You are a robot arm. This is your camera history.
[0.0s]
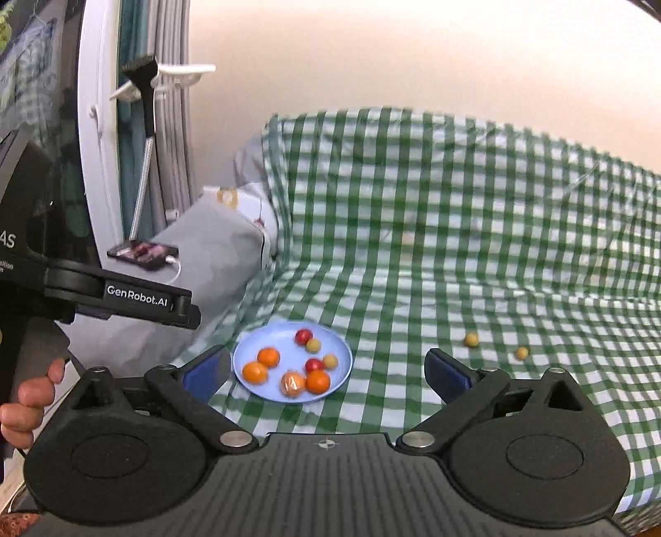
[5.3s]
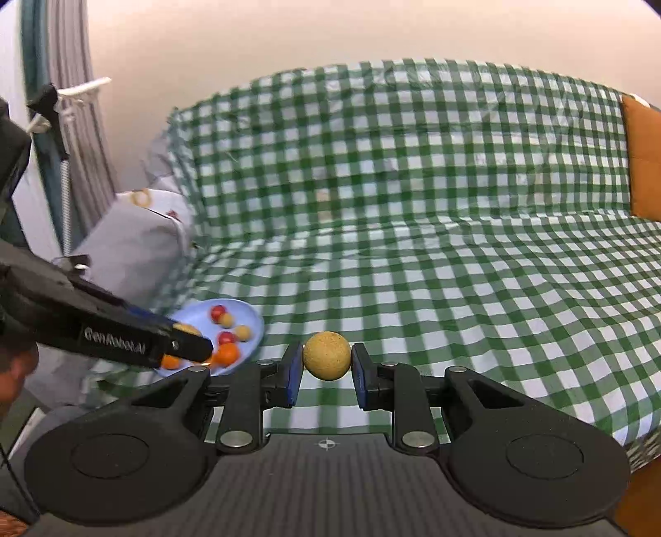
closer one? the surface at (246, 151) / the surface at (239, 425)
In this photo, of the surface at (246, 151) and the surface at (239, 425), the one closer to the camera is the surface at (239, 425).
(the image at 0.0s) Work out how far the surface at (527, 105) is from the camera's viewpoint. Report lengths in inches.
The surface at (527, 105) appears at a camera distance of 26.7in.
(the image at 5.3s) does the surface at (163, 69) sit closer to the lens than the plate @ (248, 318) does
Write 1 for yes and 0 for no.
0
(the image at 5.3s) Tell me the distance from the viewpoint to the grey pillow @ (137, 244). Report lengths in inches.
Along the camera's viewing axis, the grey pillow @ (137, 244) is 21.9in out.
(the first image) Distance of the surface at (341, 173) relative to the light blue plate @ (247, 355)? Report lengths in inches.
The estimated distance from the surface at (341, 173) to the light blue plate @ (247, 355) is 20.5in.
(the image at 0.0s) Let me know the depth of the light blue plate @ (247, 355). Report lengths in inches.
The light blue plate @ (247, 355) appears at a camera distance of 19.6in.
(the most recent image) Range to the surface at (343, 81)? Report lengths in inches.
The distance from the camera to the surface at (343, 81) is 25.7in.
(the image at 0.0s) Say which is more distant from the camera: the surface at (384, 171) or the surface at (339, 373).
Checking the surface at (384, 171) against the surface at (339, 373), the farther from the camera turns out to be the surface at (384, 171).
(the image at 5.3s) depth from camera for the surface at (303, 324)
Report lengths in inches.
Along the camera's viewing axis, the surface at (303, 324) is 19.4in out.
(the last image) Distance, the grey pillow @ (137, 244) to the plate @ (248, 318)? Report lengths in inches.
The estimated distance from the plate @ (248, 318) to the grey pillow @ (137, 244) is 12.1in.
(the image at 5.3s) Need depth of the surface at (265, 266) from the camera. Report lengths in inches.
The surface at (265, 266) has a depth from the camera of 25.8in.
